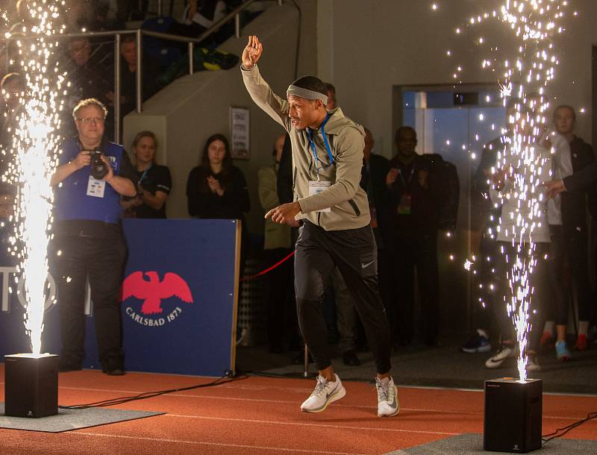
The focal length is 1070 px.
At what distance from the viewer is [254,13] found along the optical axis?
12406mm

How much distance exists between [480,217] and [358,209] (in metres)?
4.08

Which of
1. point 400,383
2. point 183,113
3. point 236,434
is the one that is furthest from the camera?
point 183,113

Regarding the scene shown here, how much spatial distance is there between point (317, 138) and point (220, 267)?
2.31 metres

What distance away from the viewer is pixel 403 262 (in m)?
10.2

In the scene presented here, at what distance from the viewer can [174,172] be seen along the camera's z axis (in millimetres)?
10469

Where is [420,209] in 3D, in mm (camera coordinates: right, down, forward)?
(1159, -174, 10141)

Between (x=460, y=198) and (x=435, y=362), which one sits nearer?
(x=435, y=362)

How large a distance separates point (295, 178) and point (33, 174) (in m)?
3.07

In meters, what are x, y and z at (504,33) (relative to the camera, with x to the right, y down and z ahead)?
(2.06, -1.94, 10.68)

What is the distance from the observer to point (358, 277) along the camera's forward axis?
21.0 ft

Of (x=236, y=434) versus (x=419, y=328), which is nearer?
(x=236, y=434)

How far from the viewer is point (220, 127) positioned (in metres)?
11.0

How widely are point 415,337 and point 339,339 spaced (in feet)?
4.28

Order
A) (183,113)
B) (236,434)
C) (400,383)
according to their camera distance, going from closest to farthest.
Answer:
1. (236,434)
2. (400,383)
3. (183,113)

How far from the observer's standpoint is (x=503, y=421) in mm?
5152

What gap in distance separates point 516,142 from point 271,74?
4044 mm

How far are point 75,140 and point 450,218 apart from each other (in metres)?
3.60

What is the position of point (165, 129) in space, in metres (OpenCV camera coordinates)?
(-1.29, -0.95, 10.30)

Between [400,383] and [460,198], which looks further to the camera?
[460,198]

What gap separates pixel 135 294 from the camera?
8.64m

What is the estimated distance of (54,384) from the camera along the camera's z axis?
621cm

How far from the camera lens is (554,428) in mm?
6023
